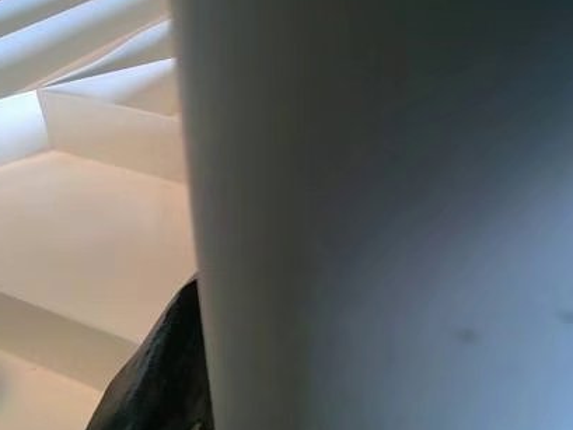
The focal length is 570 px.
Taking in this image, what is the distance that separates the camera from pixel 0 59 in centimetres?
33.9

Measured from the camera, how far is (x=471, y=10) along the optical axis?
0.147ft

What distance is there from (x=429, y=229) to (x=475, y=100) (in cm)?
1.2

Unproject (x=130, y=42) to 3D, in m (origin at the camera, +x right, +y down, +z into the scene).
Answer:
(-0.100, -0.111, 0.364)

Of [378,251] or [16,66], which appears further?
[16,66]

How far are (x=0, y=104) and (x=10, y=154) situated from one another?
0.03 meters

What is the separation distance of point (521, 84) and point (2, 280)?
21.6 centimetres

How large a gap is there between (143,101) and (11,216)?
0.10 meters

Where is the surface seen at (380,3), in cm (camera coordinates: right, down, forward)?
(0.8, -1.7, 4.6)

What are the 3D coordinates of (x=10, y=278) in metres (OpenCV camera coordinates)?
(-0.104, 0.024, 0.218)

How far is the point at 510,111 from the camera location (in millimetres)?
48

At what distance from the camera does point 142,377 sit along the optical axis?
0.07m

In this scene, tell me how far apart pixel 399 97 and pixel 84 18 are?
1.304 feet

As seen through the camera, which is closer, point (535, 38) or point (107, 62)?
point (535, 38)

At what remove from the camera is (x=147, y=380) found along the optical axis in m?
0.07

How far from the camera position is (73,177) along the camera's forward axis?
278 mm

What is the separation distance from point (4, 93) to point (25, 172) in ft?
0.21

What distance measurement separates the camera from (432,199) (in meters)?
0.05

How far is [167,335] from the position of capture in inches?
2.71

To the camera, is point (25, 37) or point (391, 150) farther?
point (25, 37)

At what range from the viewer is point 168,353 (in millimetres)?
67
